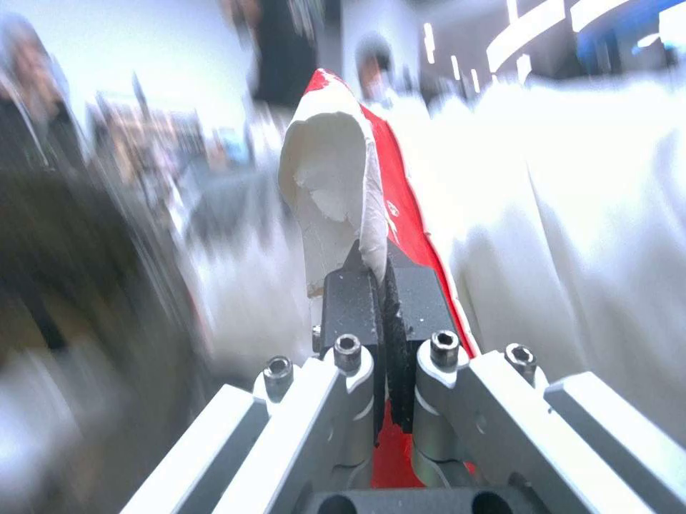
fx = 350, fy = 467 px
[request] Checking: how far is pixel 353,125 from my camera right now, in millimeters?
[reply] 127
